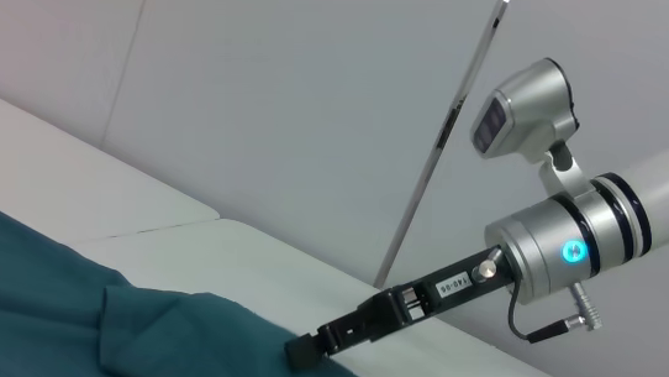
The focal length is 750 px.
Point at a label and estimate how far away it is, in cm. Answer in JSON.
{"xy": [459, 282], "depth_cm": 44.4}
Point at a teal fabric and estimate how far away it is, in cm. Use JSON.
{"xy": [29, 346], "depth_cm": 43.0}
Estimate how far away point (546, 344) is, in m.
0.754
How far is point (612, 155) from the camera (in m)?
0.696
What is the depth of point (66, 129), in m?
0.945
